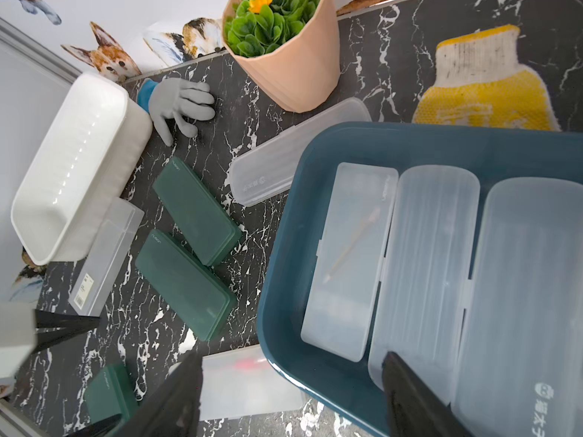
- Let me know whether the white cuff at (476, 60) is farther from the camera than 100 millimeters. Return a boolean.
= True
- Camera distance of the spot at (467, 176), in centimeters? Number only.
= 24.6
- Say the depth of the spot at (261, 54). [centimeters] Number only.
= 29.0
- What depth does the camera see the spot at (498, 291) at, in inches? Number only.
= 8.6
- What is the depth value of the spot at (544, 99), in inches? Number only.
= 10.1
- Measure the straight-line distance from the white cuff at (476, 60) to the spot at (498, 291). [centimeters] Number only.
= 24.0
